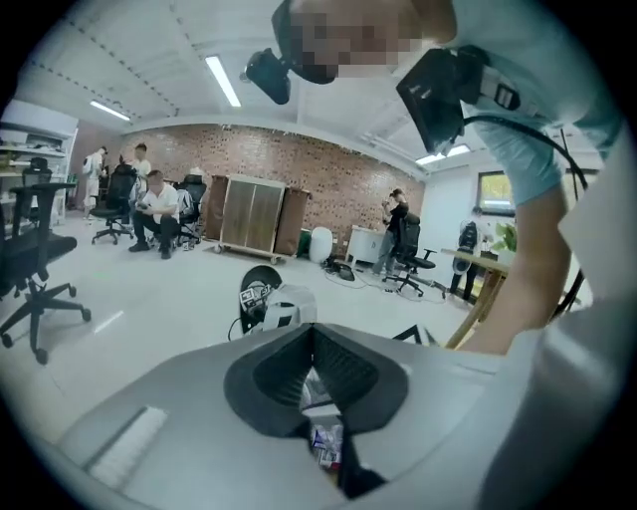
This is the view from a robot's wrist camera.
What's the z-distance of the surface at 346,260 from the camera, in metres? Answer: 3.47
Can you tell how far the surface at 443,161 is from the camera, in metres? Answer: 2.67
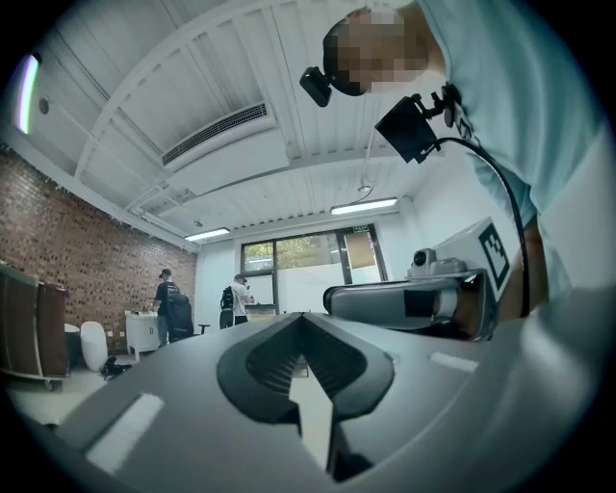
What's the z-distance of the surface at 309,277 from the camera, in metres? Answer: 3.41
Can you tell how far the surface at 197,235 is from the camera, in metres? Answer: 2.77
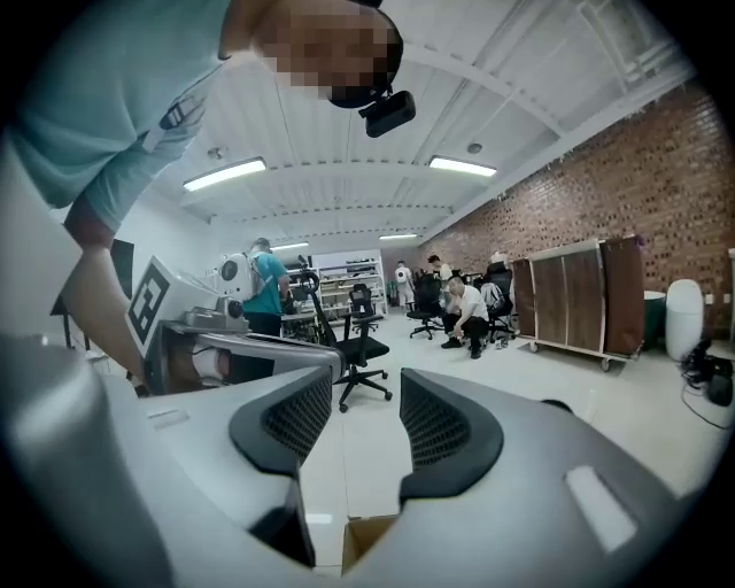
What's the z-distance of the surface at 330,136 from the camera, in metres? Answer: 1.78
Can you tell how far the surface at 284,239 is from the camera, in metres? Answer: 4.96
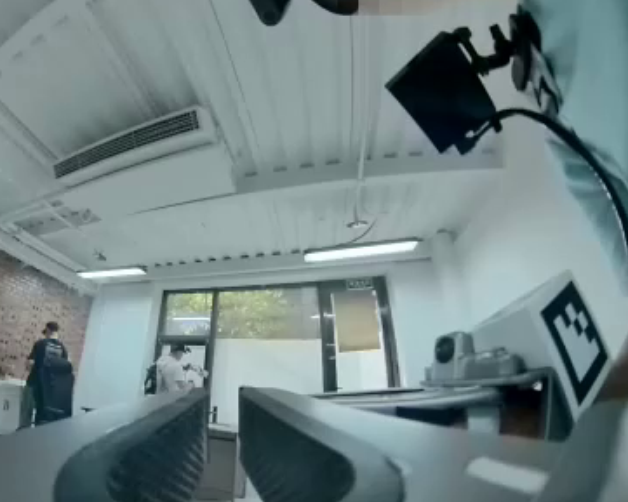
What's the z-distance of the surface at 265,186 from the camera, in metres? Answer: 2.30
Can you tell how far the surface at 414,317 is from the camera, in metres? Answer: 3.52
